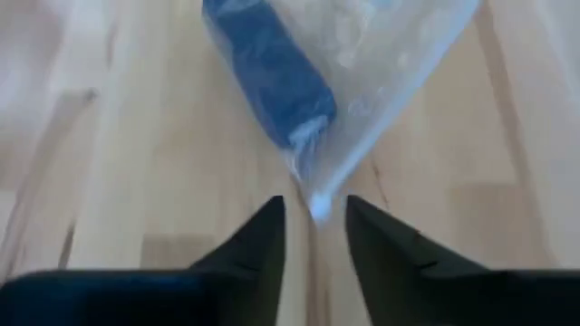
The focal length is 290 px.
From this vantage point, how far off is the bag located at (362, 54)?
approximately 20.0cm
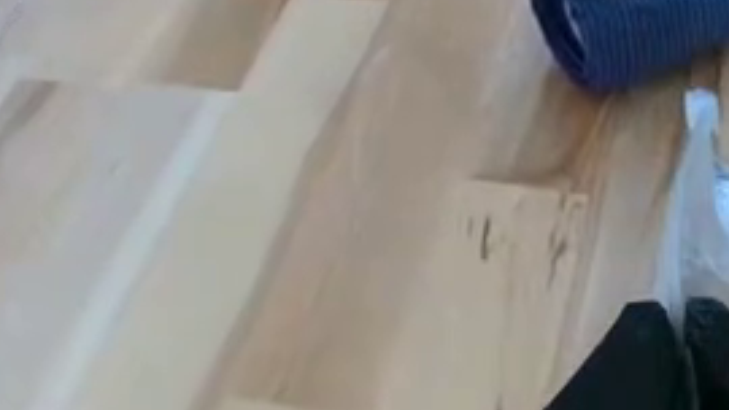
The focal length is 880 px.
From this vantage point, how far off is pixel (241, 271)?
approximately 28.2cm
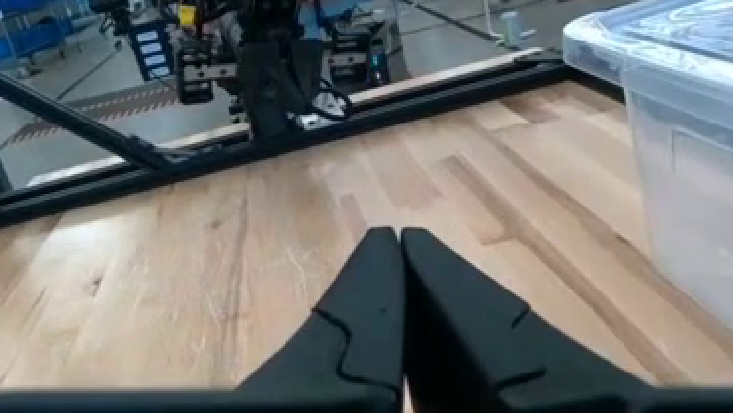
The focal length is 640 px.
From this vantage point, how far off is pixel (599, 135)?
approximately 59.7cm
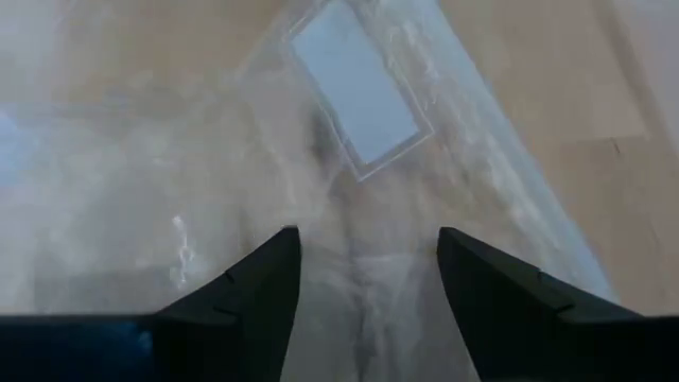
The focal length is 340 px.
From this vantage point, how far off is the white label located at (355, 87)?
approximately 13.3cm
